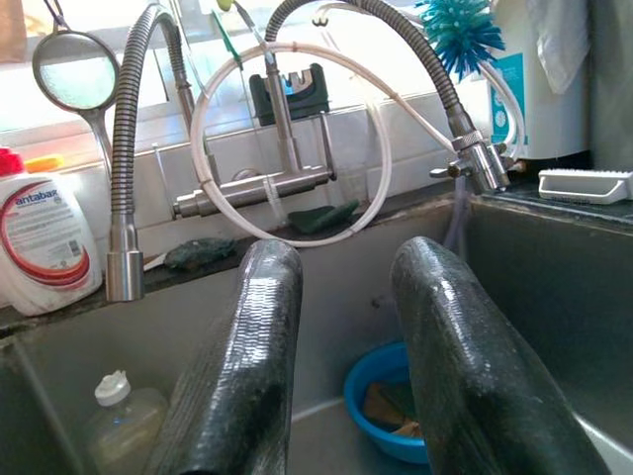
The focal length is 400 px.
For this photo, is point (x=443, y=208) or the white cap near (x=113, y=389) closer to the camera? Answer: The white cap near (x=113, y=389).
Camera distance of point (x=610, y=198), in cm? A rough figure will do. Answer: Around 35 cm.
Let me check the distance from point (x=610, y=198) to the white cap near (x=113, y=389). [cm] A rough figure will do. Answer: Around 48 cm.
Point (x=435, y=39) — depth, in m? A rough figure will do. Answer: Around 0.33 m.
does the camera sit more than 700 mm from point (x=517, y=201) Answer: No.
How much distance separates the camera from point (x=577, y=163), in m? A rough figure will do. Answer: Around 0.43 m.
